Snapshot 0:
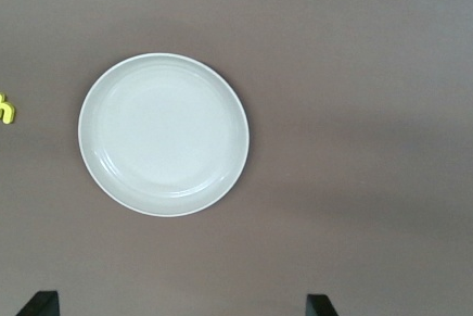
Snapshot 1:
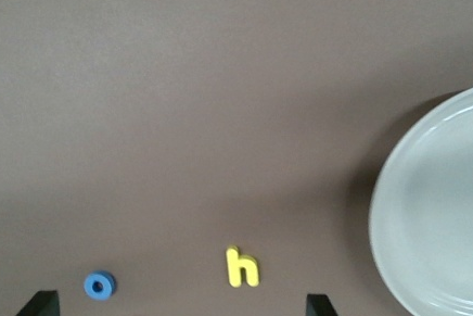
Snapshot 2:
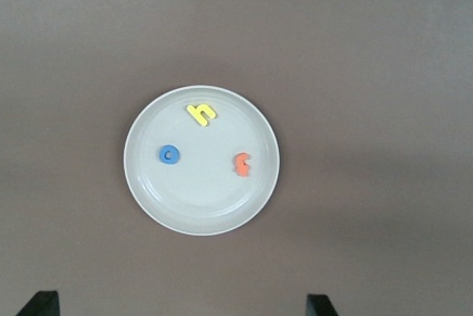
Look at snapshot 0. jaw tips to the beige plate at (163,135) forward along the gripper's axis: 351 millimeters
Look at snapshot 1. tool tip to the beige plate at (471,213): 250 millimeters
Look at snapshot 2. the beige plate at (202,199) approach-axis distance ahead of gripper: 402 millimeters
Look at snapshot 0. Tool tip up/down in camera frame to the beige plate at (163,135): up
